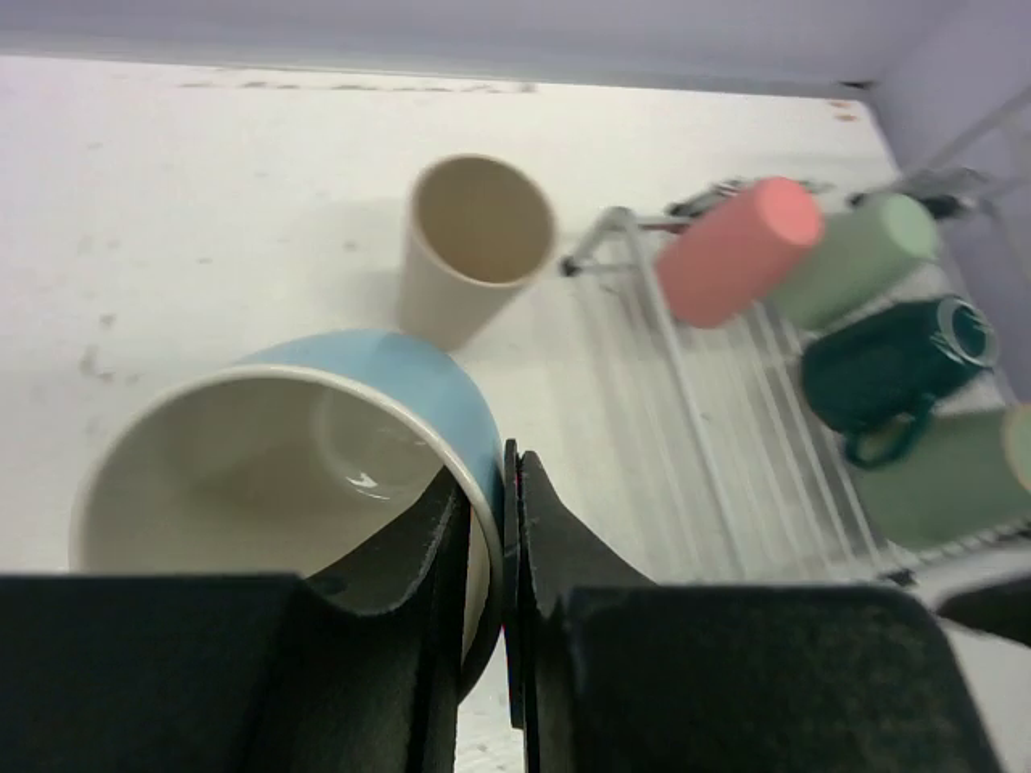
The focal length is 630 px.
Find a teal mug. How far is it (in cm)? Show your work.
Location: (886, 367)
Endpoints: (863, 317), (932, 412)
Span in pixels = sqrt((932 - 863)**2 + (412 - 317)**2) = 117 px
Physical span ~ 8.1 cm
Distance from the camera = focal length * physical span / span in pixels = 630 * 8.1 / 117 = 43.6 cm
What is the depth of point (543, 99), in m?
0.57
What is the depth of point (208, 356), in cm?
40.5
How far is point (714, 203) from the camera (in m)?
0.47
